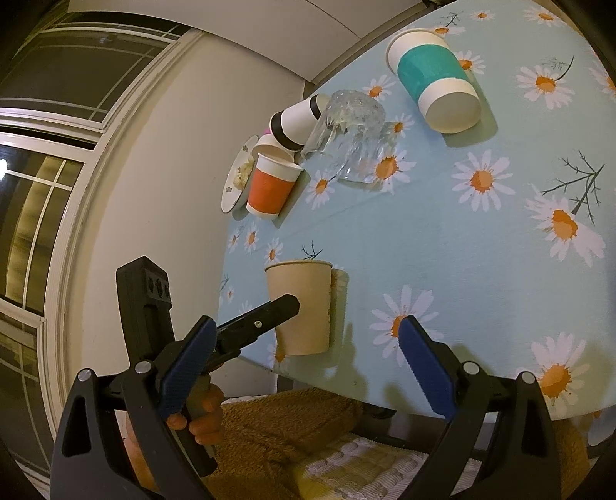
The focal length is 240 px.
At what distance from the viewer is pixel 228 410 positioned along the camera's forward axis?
36.0cm

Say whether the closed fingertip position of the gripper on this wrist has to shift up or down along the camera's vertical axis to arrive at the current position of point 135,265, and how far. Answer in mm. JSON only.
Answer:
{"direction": "up", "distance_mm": 29}

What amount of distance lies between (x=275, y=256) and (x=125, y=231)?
619 mm

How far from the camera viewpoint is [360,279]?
0.222 m

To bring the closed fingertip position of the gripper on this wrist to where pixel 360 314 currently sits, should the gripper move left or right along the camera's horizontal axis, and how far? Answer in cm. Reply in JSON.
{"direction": "right", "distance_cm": 5.0}

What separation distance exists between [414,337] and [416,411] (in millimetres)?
104

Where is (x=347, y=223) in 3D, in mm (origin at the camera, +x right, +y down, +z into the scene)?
(46, -35, 254)

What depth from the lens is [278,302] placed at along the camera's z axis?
7.23 inches

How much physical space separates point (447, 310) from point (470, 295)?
21 mm

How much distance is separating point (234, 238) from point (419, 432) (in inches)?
26.42

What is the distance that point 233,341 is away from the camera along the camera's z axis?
0.143 meters

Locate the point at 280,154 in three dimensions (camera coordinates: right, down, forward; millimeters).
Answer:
(-40, -162, 356)

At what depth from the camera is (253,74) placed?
3.577 ft

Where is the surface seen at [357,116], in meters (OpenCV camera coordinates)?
(0.053, -0.142, 0.208)

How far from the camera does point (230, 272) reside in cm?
52.0

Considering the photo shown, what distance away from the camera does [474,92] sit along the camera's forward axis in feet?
0.365

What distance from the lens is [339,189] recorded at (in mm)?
278

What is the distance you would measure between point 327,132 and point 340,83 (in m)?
0.212

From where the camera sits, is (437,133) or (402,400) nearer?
(402,400)

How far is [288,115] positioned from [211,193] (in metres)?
0.643

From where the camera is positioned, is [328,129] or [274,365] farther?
[274,365]

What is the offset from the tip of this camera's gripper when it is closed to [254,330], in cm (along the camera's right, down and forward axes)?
(-3.8, 1.8, 3.3)

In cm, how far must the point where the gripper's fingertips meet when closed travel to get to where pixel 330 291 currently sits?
10.7

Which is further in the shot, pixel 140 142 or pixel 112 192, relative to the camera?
pixel 140 142

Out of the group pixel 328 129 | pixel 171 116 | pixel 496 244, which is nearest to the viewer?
pixel 496 244

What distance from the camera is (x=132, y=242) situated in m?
0.635

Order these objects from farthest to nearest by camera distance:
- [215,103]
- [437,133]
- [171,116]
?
[215,103]
[171,116]
[437,133]
